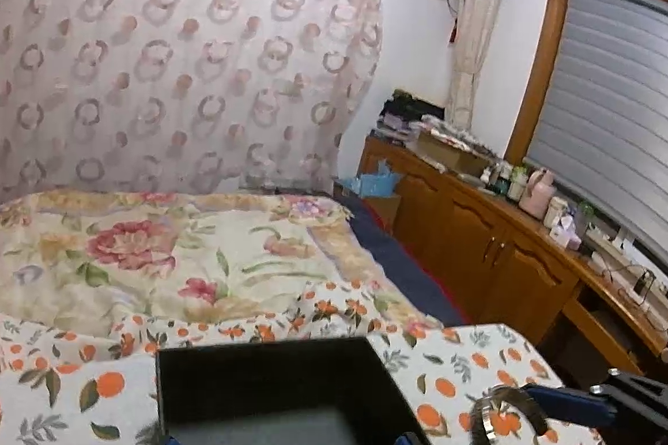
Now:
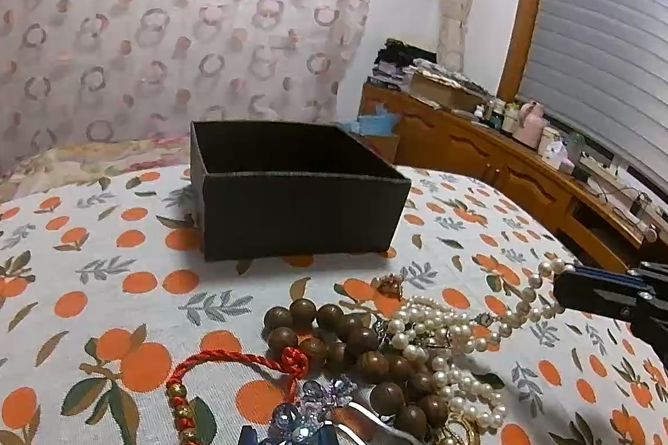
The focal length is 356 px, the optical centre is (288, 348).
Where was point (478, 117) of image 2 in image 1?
[484, 183]
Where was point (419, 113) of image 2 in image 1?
[423, 175]
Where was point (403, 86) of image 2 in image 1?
[408, 143]
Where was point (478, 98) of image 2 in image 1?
[485, 162]
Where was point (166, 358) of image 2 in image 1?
out of view
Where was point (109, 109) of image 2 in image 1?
[101, 147]
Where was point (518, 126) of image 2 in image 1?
[525, 194]
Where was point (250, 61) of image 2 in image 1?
[252, 106]
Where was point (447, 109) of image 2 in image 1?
[453, 173]
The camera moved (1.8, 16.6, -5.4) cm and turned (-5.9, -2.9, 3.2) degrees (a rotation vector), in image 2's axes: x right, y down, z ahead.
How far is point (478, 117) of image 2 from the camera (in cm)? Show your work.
Same point in image 1: (484, 183)
Lens distortion: too large to triangulate
Estimated depth: about 132.5 cm
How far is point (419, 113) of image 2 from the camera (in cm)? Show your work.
Same point in image 1: (423, 175)
Lens distortion: too large to triangulate
Estimated depth: about 148.8 cm
